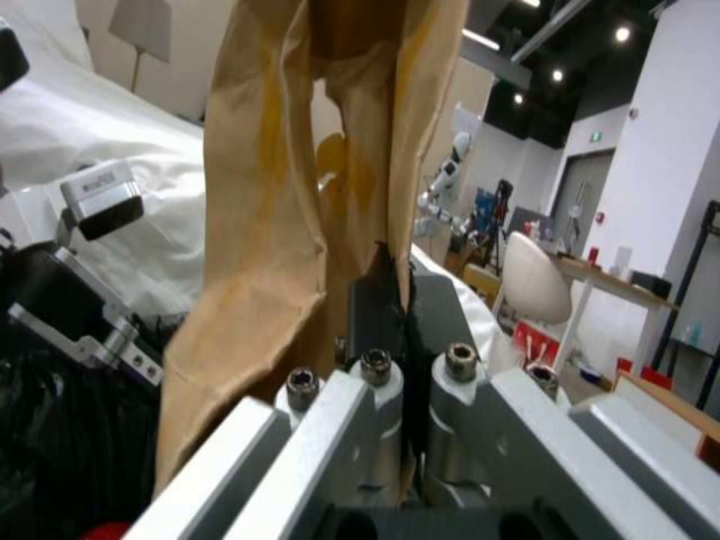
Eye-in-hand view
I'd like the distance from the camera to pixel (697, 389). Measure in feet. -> Approximately 10.6 ft.
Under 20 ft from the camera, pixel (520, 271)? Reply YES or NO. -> YES.
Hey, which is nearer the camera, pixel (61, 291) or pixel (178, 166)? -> That would be pixel (61, 291).
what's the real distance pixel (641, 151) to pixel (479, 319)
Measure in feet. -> approx 14.4 ft
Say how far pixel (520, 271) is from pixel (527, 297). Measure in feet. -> It's about 0.6 ft.
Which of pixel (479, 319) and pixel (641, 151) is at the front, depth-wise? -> The closer one is pixel (479, 319).
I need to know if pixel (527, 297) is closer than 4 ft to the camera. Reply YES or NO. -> NO.
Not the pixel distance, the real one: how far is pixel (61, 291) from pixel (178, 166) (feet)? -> That's roughly 1.1 ft.
